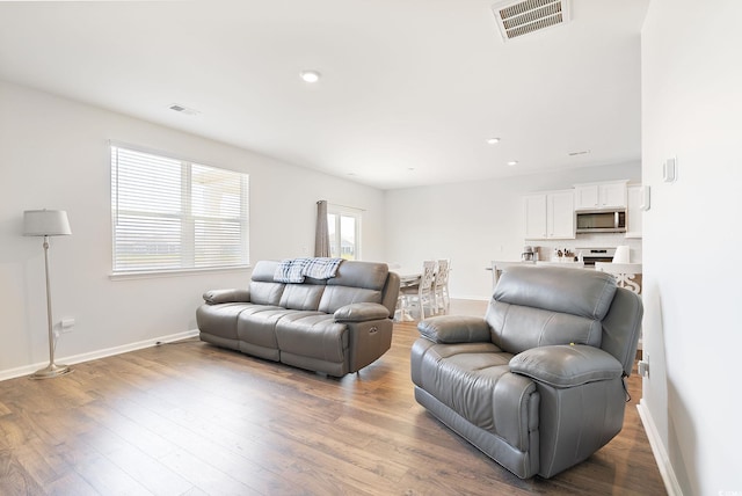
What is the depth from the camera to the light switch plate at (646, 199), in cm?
221.1
